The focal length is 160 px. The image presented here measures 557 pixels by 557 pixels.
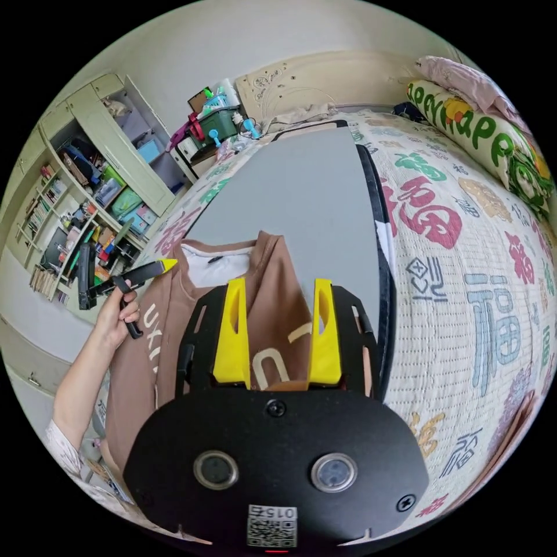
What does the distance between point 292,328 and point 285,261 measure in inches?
3.33

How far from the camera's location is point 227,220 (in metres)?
0.367

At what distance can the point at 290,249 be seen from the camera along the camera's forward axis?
24.9 cm

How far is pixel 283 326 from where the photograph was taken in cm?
17.0

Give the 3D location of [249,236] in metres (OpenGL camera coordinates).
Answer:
(-0.056, 0.089, -0.300)

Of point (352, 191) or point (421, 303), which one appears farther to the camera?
point (352, 191)

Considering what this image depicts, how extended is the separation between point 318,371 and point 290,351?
97 mm

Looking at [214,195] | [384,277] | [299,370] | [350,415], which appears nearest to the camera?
[350,415]

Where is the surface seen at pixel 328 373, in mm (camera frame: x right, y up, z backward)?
(20, -37, -60)

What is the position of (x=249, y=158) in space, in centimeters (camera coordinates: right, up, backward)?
(-14.1, 59.0, -63.7)

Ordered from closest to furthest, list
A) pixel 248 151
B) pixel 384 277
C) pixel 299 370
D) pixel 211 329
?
1. pixel 211 329
2. pixel 299 370
3. pixel 384 277
4. pixel 248 151

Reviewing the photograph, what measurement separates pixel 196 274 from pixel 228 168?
66.9cm

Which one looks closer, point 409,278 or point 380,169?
point 409,278

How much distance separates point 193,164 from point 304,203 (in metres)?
1.721

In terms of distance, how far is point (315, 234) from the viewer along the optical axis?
0.247m

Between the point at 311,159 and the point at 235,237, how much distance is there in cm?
34.0

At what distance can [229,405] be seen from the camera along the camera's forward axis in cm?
4.4

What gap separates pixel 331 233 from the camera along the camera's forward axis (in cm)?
23.6

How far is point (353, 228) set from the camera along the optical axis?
8.89 inches

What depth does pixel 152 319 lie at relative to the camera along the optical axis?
27.9 centimetres

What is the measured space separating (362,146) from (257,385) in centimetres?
66.6

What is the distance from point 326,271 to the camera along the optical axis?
208 millimetres

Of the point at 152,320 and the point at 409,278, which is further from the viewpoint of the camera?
the point at 152,320
